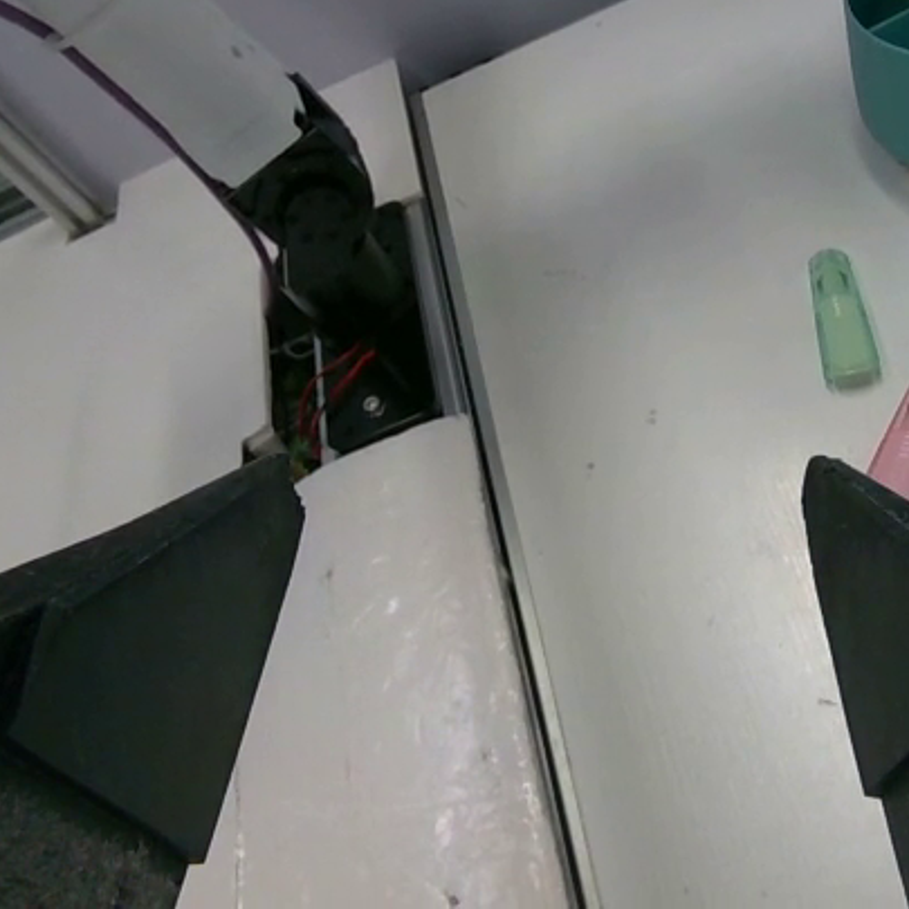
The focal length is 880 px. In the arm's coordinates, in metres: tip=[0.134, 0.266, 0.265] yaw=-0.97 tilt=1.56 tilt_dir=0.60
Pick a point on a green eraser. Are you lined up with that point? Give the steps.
Green eraser: at (845, 335)
Spot straight below the gripper: (774, 814)
Error right in the image ≈ 0.065 m
Error up in the image ≈ 0.209 m
Image right, in the arm's axes = (cos(yaw), sin(yaw)) = (cos(-0.97), sin(-0.97)) = (0.565, -0.825)
Image up, in the arm's axes = (-sin(yaw), cos(yaw)) = (0.825, 0.565)
Move = error right × image right + error up × image up = 0.065 × (0.565, -0.825) + 0.209 × (0.825, 0.565) = (0.209, 0.064) m
New position = tip + move = (0.134, 0.266) + (0.209, 0.064) = (0.343, 0.330) m
Length of the move = √(0.209² + 0.064²) = 0.219 m
Lined up (within 0.02 m)? 0.219 ≥ 0.02, so no
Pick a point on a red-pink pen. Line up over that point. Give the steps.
Red-pink pen: at (905, 465)
Spot straight below the gripper: (774, 814)
Error right in the image ≈ 0.078 m
Error up in the image ≈ 0.131 m
Image right, in the arm's axes = (cos(yaw), sin(yaw)) = (cos(-0.97), sin(-0.97)) = (0.565, -0.825)
Image up, in the arm's axes = (-sin(yaw), cos(yaw)) = (0.825, 0.565)
Move = error right × image right + error up × image up = 0.078 × (0.565, -0.825) + 0.131 × (0.825, 0.565) = (0.152, 0.010) m
New position = tip + move = (0.134, 0.266) + (0.152, 0.010) = (0.286, 0.276) m
Length of the move = √(0.152² + 0.010²) = 0.152 m
Lined up to begin with (within 0.02 m)? 0.152 ≥ 0.02, so no
